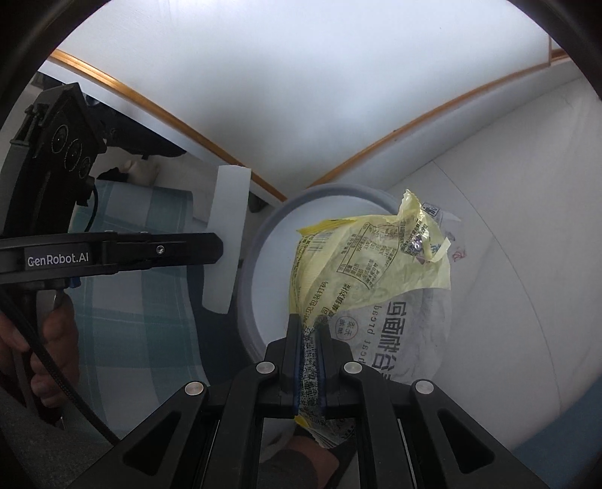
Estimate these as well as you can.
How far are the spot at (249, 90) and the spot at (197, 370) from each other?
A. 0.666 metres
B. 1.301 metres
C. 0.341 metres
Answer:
C
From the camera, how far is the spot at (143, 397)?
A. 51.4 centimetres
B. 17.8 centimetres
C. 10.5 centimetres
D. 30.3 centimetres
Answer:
B
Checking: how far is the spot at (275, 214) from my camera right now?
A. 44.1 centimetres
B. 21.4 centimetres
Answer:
B
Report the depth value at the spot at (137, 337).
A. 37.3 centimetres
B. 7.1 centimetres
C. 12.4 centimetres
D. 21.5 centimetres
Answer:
D
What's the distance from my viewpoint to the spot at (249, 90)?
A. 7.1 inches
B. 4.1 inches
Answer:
A
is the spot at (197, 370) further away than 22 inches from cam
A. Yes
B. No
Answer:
B
